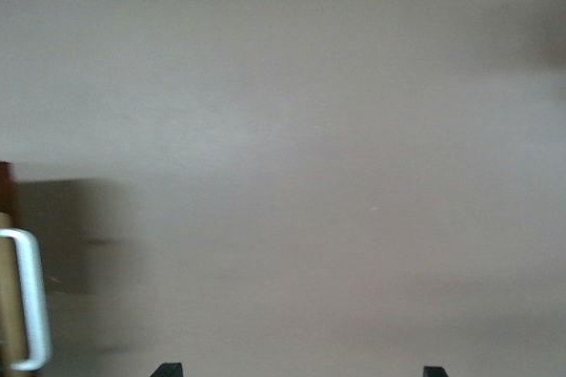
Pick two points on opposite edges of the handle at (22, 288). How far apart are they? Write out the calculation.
Real size ≈ 16.6 cm
Edge pixels: (16, 229), (32, 369)
Size in the image = √((32 − 16)² + (369 − 229)²) = 141 px
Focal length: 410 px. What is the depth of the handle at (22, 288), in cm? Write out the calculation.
Depth = focal length × real size / size in the image = 410 × 16.6 / 141 = 48.3 cm
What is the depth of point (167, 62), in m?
0.577
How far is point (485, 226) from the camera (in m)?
0.595
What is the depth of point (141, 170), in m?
0.594
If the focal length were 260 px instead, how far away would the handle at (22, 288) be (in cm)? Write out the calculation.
Depth = focal length × real size / size in the image = 260 × 16.6 / 141 = 30.6 cm
